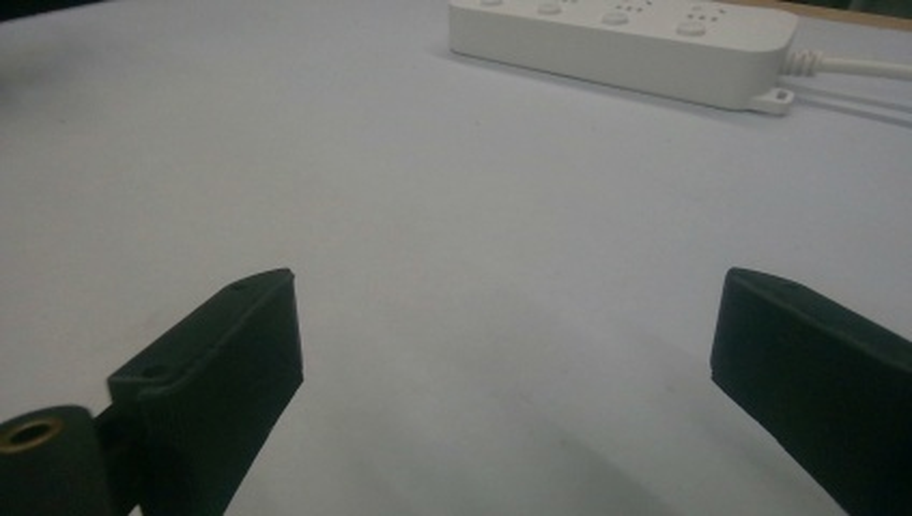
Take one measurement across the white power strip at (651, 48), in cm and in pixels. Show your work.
Physical size ≈ 19.3 cm
Endpoints: (449, 28), (783, 62)
Size in the image = sqrt((783 - 449)^2 + (62 - 28)^2) = 336 px
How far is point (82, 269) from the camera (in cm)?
18.3
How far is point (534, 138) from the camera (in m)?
0.24
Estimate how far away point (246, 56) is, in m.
0.35
